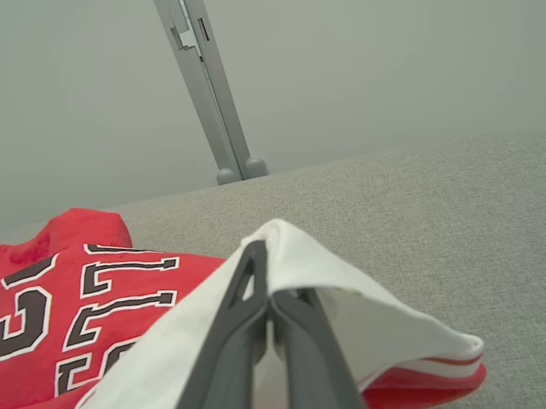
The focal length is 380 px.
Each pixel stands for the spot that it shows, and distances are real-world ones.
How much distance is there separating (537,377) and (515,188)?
175 millimetres

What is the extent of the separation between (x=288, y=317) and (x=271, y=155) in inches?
27.01

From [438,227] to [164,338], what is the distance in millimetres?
240

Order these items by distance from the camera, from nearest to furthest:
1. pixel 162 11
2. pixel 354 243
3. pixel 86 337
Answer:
pixel 86 337 < pixel 354 243 < pixel 162 11

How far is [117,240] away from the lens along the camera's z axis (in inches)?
11.02

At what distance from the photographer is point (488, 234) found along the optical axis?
10.86 inches

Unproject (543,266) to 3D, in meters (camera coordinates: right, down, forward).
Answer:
(0.173, 0.040, 0.245)

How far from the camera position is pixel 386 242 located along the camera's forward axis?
290mm

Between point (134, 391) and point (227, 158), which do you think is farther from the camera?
point (227, 158)

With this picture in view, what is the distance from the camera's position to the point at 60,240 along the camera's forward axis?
26.8 centimetres

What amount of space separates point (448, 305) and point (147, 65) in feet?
1.963

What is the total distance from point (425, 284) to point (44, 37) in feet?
2.260

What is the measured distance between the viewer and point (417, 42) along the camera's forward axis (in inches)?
24.61

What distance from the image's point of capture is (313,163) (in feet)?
2.472

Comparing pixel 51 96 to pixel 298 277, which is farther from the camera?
pixel 51 96

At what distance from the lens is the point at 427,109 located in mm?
688

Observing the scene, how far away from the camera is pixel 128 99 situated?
0.677 m

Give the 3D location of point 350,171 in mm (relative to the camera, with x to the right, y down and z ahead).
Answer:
(81, -34, 398)

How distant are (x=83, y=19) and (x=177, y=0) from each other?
15.7 cm

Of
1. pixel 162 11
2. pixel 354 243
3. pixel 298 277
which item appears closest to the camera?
pixel 298 277

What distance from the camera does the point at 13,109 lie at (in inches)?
27.18

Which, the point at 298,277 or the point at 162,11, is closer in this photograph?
the point at 298,277

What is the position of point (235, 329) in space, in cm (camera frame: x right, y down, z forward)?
(-0.7, 2.4, 7.2)
